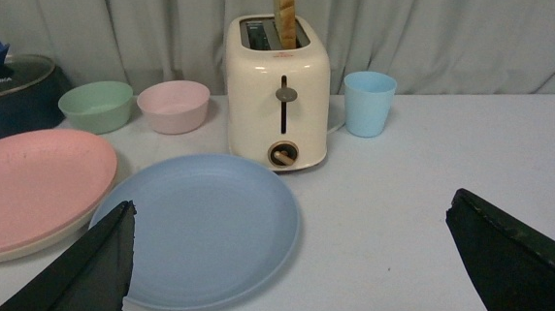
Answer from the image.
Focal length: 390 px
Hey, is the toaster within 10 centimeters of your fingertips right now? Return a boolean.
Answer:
false
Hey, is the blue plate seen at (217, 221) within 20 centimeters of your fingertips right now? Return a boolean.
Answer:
false
